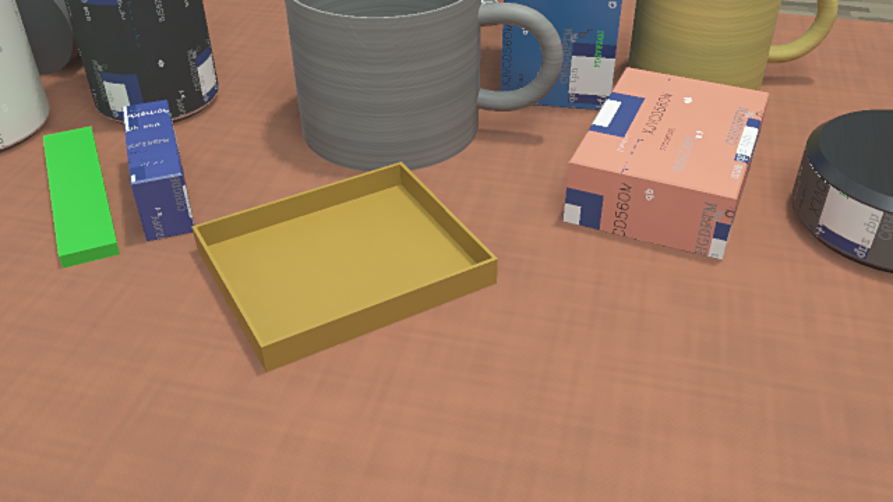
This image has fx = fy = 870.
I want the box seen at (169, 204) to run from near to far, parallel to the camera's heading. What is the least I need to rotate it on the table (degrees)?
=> 19
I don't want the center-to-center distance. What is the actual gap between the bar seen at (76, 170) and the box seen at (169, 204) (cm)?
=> 1.2
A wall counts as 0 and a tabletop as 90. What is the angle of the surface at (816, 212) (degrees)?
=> 0
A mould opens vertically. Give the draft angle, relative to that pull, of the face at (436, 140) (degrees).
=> 1
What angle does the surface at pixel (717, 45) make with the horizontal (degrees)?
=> 90
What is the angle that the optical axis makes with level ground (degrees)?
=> 38
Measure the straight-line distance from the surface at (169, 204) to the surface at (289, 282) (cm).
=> 6.6
